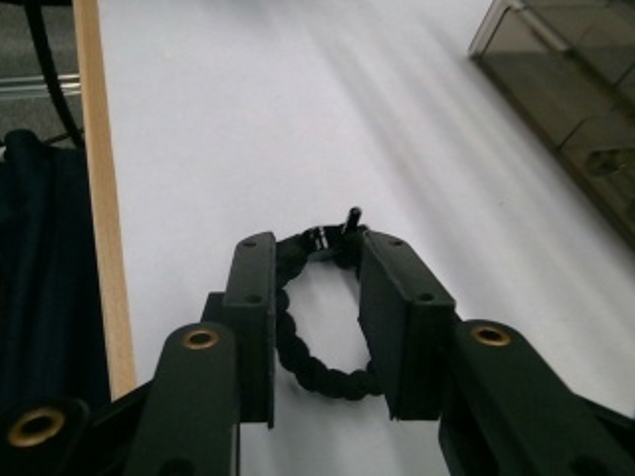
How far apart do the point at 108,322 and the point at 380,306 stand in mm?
86

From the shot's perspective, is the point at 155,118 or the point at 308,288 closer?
the point at 308,288

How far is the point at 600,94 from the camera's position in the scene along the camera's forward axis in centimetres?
18.7

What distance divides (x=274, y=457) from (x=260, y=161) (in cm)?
11.0

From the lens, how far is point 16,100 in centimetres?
102.8

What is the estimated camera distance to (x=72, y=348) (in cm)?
18.7

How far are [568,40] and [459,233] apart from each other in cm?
10.4

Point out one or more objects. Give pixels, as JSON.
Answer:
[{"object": "black bracelet", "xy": [314, 369]}]

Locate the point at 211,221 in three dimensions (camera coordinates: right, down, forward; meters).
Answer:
(-0.038, -0.006, 0.153)

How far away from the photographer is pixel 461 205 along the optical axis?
18.3cm

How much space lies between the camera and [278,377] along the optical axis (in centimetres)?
12.5

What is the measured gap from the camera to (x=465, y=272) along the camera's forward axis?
0.534 feet

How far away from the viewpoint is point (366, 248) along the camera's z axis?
9.8cm

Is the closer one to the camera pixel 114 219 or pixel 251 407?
pixel 251 407

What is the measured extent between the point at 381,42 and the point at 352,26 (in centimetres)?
2.1

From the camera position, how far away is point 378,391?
12.1 cm

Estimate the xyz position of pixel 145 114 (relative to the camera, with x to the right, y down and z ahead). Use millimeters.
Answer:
(-73, -53, 177)

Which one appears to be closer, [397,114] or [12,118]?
[397,114]
